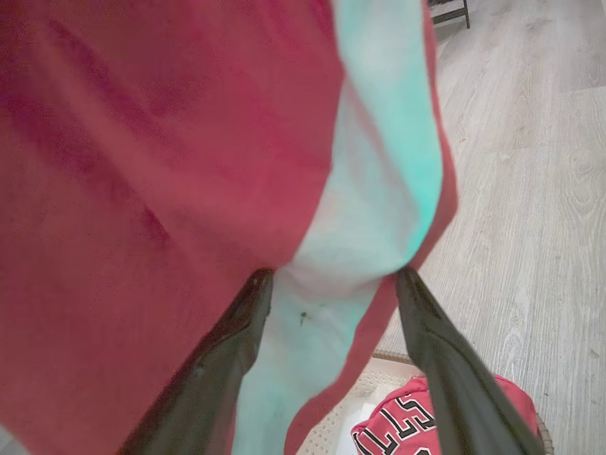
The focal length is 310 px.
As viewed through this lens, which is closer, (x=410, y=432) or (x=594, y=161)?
(x=410, y=432)

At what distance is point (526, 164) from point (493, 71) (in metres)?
0.767

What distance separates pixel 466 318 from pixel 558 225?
0.945 feet

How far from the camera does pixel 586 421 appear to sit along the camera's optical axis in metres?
0.372

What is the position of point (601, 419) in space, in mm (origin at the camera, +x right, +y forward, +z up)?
(386, 365, -250)

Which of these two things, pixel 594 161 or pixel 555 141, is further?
pixel 555 141

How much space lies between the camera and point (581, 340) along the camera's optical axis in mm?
439

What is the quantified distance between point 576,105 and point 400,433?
1040 mm

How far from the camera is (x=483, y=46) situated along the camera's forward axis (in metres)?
1.557

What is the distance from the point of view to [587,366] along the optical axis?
41.3cm

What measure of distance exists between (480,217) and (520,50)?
1127 mm

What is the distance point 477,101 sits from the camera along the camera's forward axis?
1148 mm

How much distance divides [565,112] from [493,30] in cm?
116.9

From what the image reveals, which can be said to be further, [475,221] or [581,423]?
[475,221]

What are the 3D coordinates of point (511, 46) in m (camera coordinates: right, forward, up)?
(0.984, 1.396, 0.857)

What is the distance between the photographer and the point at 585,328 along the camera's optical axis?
1.469ft

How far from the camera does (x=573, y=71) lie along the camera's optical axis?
0.997m

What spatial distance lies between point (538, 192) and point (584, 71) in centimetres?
66.7

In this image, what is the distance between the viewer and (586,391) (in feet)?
1.293

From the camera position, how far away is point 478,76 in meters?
1.312

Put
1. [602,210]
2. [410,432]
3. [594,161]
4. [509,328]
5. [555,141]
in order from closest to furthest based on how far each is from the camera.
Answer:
[410,432]
[509,328]
[602,210]
[594,161]
[555,141]

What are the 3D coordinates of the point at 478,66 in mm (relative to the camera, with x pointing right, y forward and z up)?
(815, 1398, 749)

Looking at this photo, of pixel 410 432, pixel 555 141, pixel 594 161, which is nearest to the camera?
pixel 410 432
